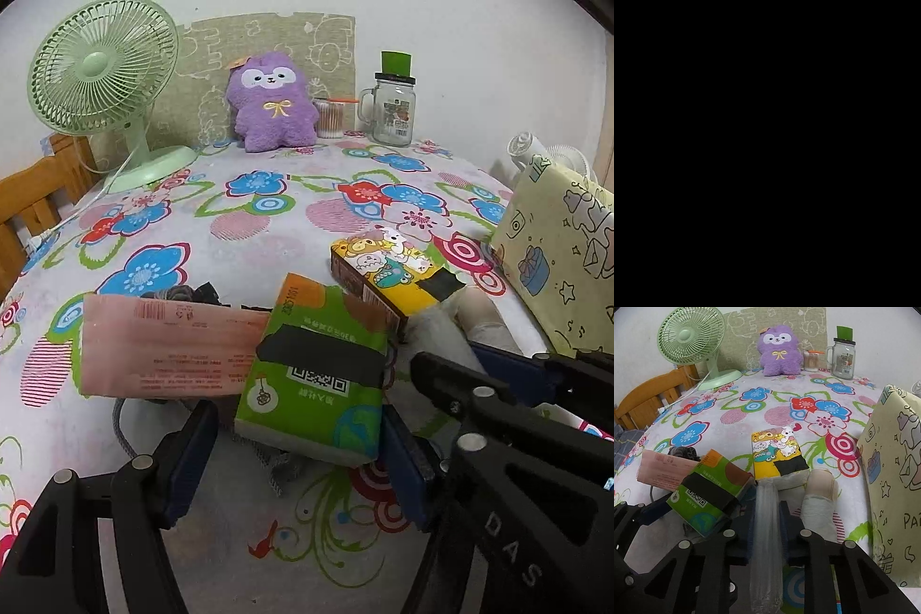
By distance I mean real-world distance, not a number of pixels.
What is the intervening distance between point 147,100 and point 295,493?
451mm

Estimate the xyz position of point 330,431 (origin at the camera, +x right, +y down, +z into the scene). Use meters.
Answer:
(0.008, 0.042, 0.092)

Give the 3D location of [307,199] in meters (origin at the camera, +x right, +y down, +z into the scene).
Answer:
(0.002, -0.107, 0.276)

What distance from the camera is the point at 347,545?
0.083m

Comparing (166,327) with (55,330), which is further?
(55,330)

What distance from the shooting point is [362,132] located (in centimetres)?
52.9

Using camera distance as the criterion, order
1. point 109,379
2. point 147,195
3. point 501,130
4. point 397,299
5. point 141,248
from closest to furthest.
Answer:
point 109,379 → point 397,299 → point 141,248 → point 147,195 → point 501,130

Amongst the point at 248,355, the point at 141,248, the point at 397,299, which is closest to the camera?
the point at 248,355

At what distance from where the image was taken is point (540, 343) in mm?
149

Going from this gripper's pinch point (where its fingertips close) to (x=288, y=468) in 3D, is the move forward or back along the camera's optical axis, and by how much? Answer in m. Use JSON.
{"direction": "back", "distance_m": 0.021}

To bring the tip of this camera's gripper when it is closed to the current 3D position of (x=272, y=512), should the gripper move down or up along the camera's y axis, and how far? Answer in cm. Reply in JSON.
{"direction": "down", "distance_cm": 3.6}

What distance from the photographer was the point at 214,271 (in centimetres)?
19.8

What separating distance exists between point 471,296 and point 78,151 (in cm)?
66.1

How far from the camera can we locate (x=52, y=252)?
0.249m

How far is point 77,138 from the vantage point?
35.9 cm

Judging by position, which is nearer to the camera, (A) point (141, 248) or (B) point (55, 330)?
(B) point (55, 330)

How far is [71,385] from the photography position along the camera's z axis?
131 mm

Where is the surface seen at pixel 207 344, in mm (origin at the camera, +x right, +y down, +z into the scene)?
(-40, 15, 111)

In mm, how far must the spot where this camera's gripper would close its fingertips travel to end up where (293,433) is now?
39

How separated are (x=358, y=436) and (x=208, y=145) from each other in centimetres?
58.9

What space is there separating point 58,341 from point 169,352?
0.139 m

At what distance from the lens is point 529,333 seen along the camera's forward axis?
15.5 cm

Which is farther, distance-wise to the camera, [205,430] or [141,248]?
[141,248]

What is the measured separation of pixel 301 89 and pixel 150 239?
374 mm

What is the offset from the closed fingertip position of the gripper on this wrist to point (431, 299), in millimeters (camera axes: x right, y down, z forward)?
(70, -50, 13)

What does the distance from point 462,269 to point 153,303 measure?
0.675 ft

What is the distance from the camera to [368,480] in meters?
0.103
